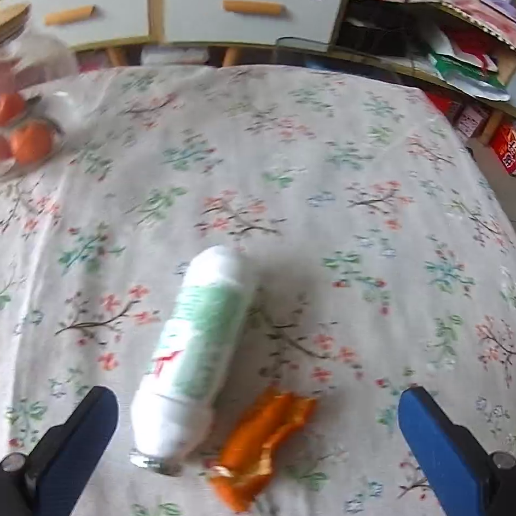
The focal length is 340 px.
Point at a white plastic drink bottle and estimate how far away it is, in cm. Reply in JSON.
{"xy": [170, 412], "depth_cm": 13.2}
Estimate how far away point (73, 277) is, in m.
0.183
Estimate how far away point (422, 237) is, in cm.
23.4
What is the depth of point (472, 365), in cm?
19.4
